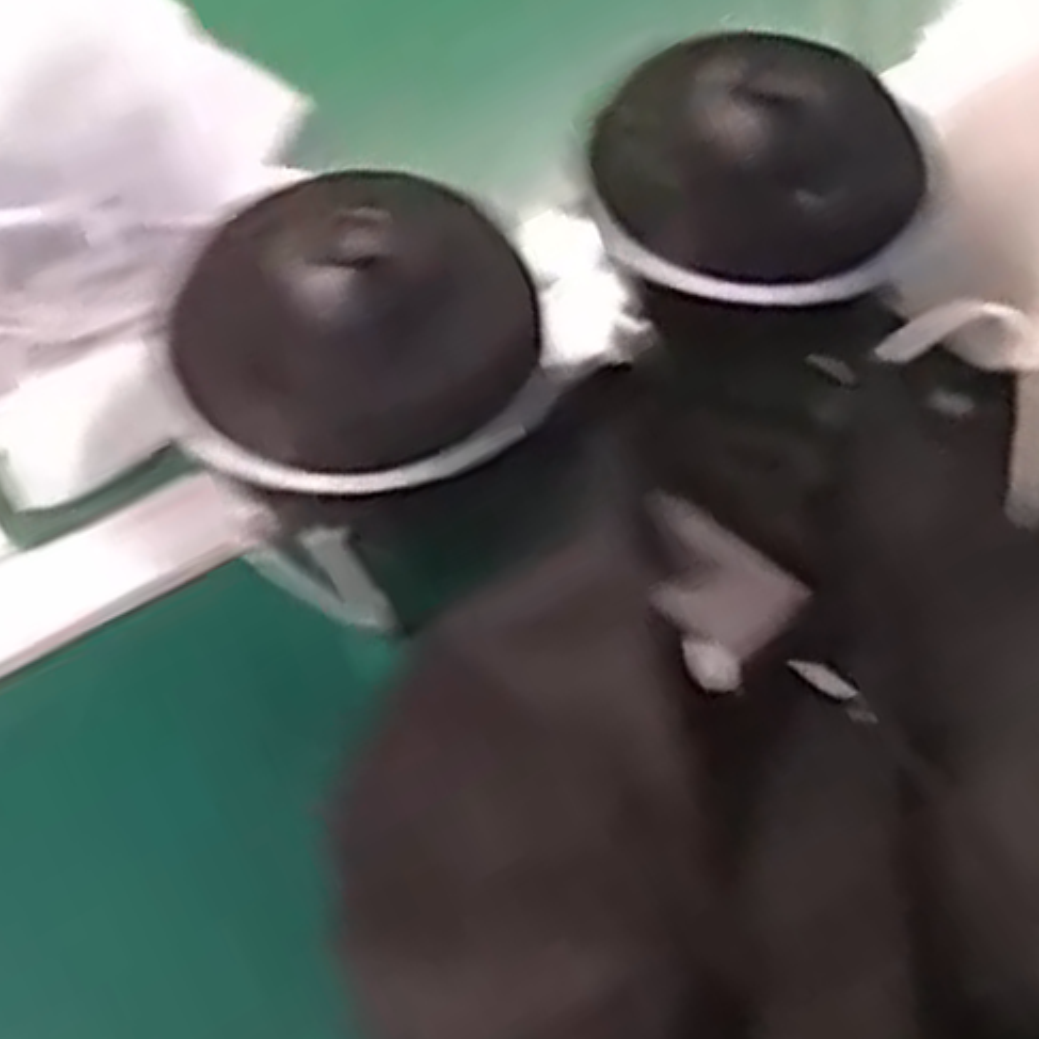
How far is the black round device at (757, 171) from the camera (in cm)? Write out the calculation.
Edges: (583, 166), (931, 166)
Real span ~ 13.3 cm
Apparent span = 931 - 583 = 348 px
Focal length ~ 1660 px
Distance = focal length * real span / apparent span = 1660 * 13.3 / 348 = 63.4 cm
